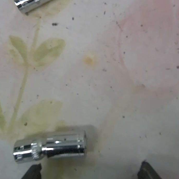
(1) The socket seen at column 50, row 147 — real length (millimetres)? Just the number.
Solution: 44
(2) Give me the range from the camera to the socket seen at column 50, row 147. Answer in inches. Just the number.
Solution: 4.0
